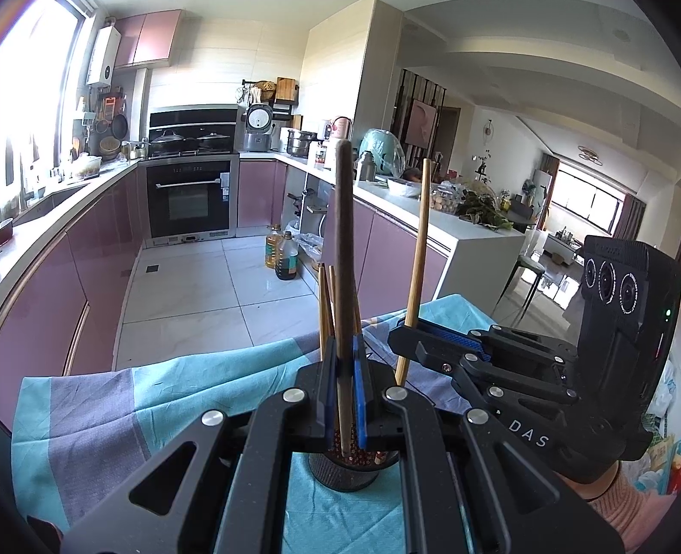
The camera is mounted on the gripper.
The distance between the lens and the tiled kitchen floor at (190, 290) is 1.58 m.
The surface at (263, 182) appears at a camera distance of 2.18 m.
The nearer to the camera, of the surface at (184, 185) and the surface at (473, 111), is the surface at (184, 185).
The surface at (537, 327) is more remote from the camera than the surface at (383, 279) by 1.19 m.
The distance between the lens and the surface at (159, 440) is 0.21 m.
The range from the camera to the surface at (310, 174) is 1.66 m.
